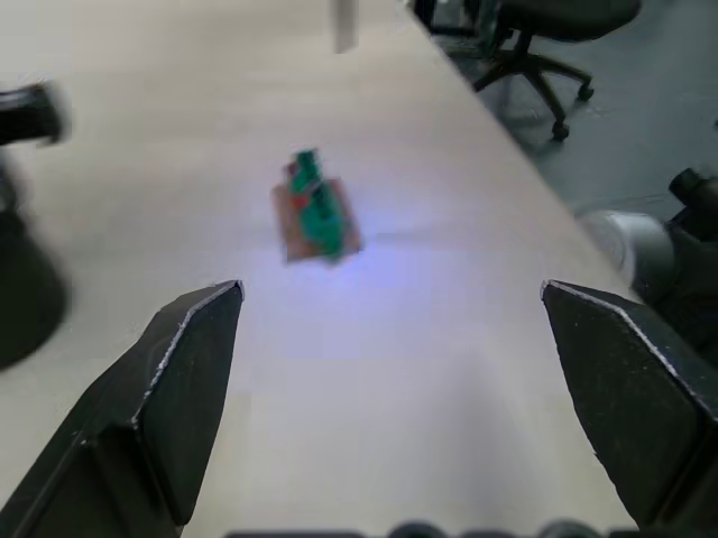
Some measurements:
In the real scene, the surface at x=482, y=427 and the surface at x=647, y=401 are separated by 6 cm, point to point.
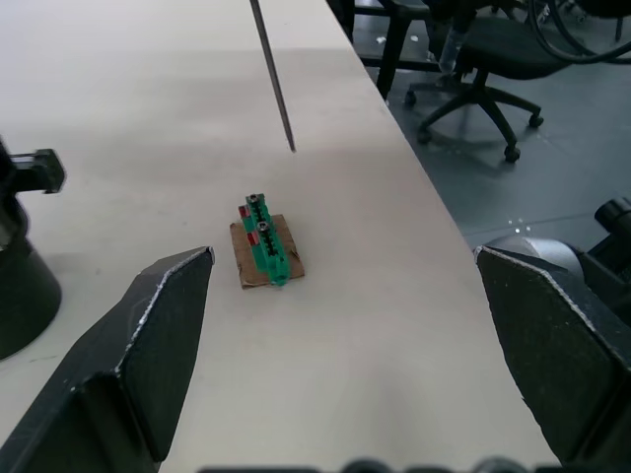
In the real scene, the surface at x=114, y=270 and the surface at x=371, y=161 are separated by 15 cm, point to point.
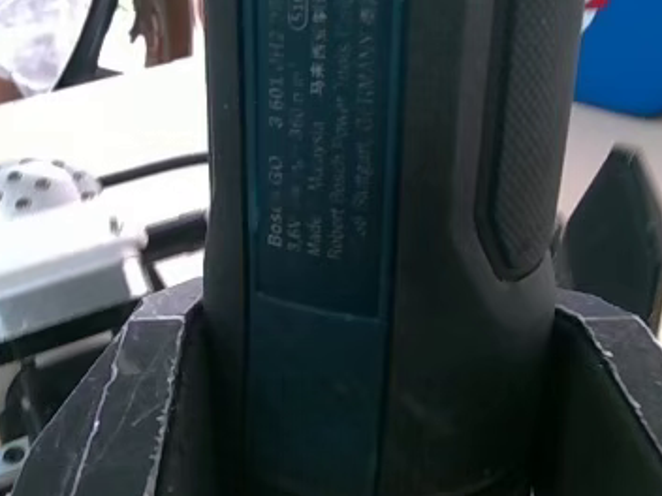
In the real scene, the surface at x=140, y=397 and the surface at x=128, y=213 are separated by 11 cm, point to point.
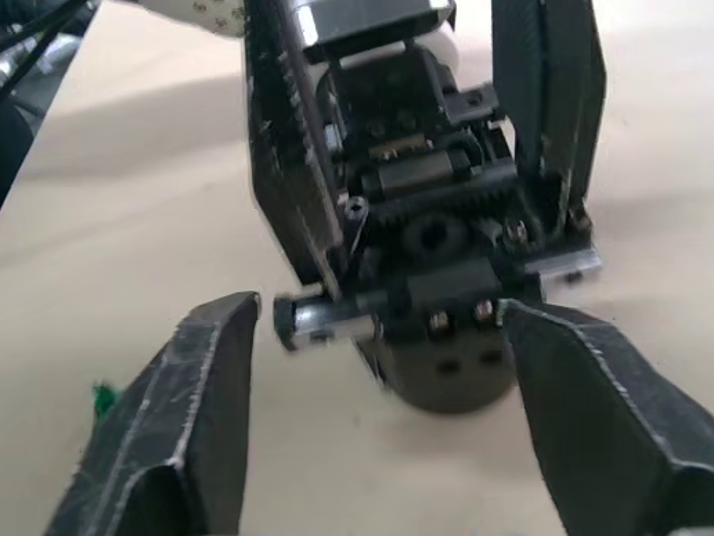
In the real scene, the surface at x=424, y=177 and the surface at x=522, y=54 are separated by 4 cm, point to point.
